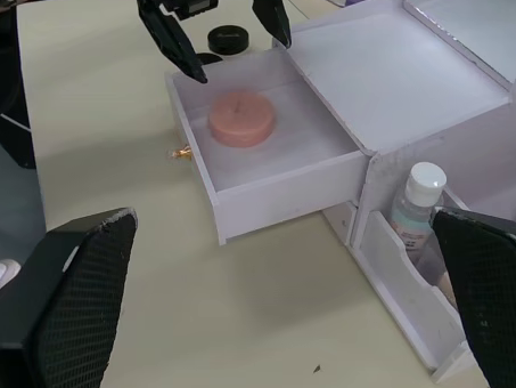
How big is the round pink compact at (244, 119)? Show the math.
Real size ≈ 5.2 cm
Opposite edges: (209, 119), (275, 119)
Apparent size = 275 - 209 = 66 px
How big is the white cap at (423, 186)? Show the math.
Real size ≈ 2.8 cm
Opposite edges: (415, 205), (434, 164)
Apparent size = √((434 - 415)² + (205 - 164)²) = 45 px
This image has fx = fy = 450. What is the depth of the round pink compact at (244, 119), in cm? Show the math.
Depth = focal length · real size / apparent size = 450 · 5.2 / 66 = 35.5 cm
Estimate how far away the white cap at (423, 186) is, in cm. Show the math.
Depth = focal length · real size / apparent size = 450 · 2.8 / 45 = 28.0 cm
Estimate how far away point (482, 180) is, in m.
0.371
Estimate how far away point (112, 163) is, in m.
0.449
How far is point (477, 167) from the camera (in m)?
0.351
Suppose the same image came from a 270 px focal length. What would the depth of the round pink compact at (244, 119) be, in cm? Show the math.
Depth = focal length · real size / apparent size = 270 · 5.2 / 66 = 21.3 cm
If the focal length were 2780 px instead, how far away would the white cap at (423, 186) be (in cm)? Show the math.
Depth = focal length · real size / apparent size = 2780 · 2.8 / 45 = 173.0 cm
